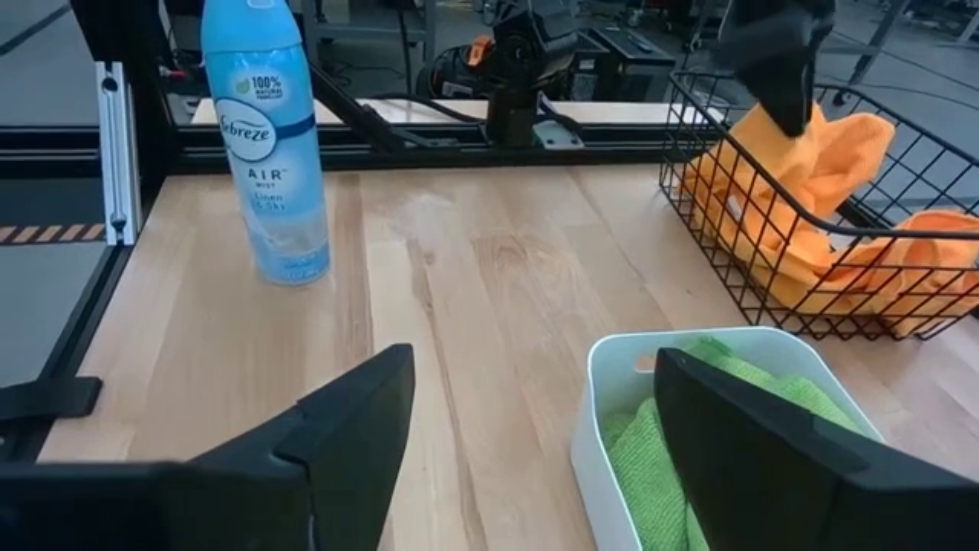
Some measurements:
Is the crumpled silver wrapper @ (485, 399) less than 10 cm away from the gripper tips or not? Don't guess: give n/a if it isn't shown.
n/a
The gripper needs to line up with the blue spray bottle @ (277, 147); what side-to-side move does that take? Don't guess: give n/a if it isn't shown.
Left 14.6 cm
